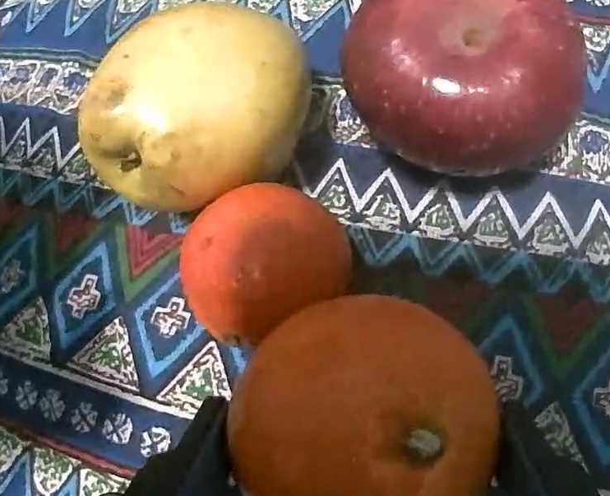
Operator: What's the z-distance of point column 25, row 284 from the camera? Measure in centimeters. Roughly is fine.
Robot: about 18 centimeters
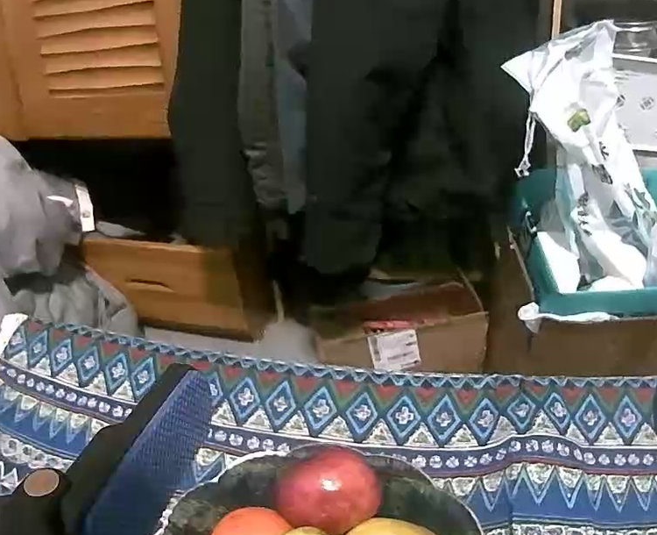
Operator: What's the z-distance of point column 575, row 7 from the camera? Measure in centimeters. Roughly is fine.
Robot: about 85 centimeters
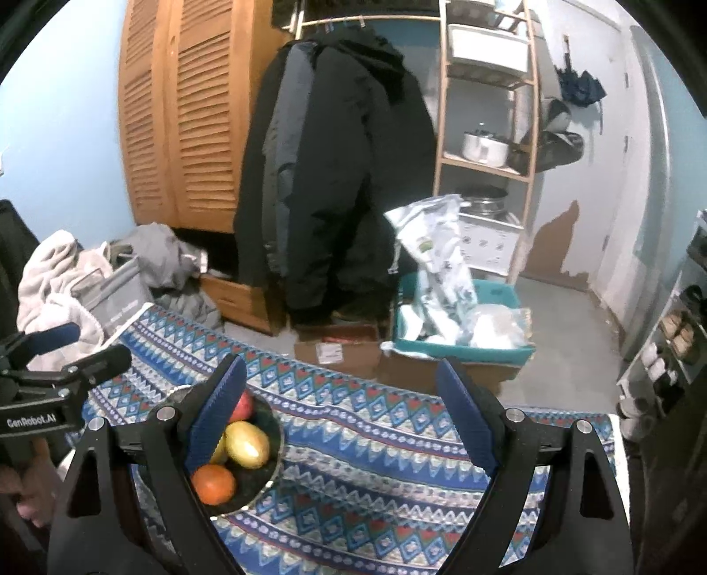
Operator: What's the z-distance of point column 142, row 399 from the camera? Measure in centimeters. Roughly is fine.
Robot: about 39 centimeters
